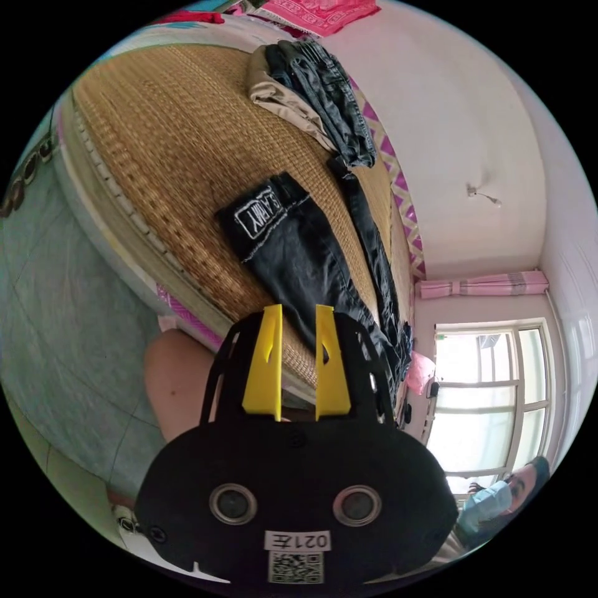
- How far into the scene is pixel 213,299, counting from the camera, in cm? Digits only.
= 15
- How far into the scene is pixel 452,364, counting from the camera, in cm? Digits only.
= 158
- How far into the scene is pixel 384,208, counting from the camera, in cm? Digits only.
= 88
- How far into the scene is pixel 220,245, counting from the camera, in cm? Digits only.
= 15
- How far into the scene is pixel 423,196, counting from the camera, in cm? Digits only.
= 150
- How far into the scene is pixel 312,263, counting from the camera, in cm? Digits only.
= 26
